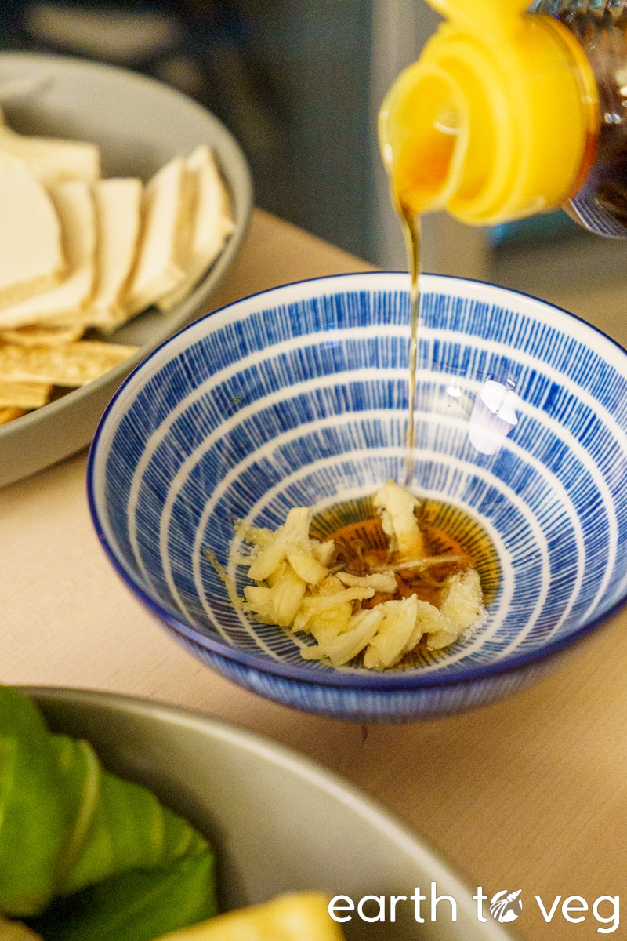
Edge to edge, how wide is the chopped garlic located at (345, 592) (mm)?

~54 mm

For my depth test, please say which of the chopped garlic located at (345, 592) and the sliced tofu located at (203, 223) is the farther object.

the sliced tofu

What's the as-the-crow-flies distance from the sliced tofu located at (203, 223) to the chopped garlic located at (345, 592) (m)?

~0.142 m

